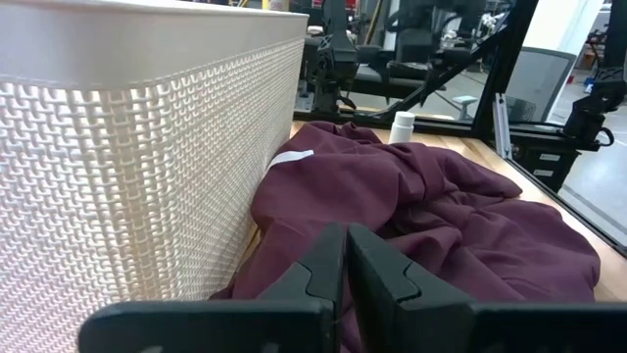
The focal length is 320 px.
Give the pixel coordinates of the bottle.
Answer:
[402, 126]

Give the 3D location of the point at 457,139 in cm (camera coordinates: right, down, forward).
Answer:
(31.6, -9.0, 71.0)

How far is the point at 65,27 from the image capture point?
0.205ft

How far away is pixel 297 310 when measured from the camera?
0.114ft

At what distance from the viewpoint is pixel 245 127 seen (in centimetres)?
17.0

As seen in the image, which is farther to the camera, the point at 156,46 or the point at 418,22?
the point at 418,22

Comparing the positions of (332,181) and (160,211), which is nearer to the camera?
(160,211)

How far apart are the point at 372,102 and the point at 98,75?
0.815 metres

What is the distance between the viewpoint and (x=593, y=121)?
0.716 m

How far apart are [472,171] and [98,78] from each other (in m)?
0.440

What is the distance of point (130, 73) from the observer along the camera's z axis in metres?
0.073

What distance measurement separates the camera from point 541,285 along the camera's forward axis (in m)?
0.281

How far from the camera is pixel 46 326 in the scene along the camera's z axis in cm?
11.0

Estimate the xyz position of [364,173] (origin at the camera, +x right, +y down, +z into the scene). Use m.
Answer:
(0.043, -0.006, 0.279)

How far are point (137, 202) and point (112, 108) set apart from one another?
27 mm

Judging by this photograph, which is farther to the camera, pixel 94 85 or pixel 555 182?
pixel 555 182

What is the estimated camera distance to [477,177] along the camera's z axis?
424 millimetres
